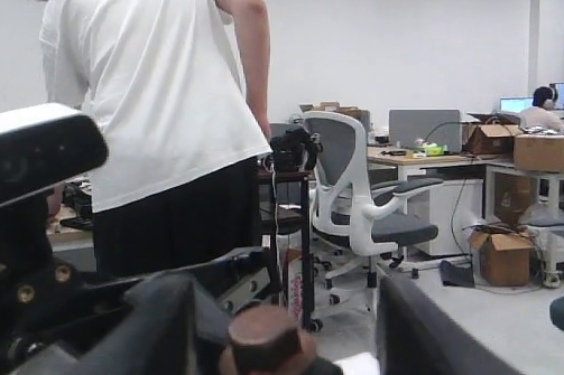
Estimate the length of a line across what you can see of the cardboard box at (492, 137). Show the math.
Real span ≈ 22.3 cm
Endpoints: (492, 124), (492, 155)
Span in pixels = 155 − 124 = 31 px
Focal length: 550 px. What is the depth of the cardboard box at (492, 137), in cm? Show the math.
Distance = focal length × real span ÷ span in pixels = 550 × 22.3 ÷ 31 = 395.6 cm
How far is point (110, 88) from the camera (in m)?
1.287
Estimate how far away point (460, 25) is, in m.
5.202
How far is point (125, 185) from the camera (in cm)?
126.7
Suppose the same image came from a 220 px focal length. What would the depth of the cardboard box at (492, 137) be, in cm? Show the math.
Distance = focal length × real span ÷ span in pixels = 220 × 22.3 ÷ 31 = 158.3 cm
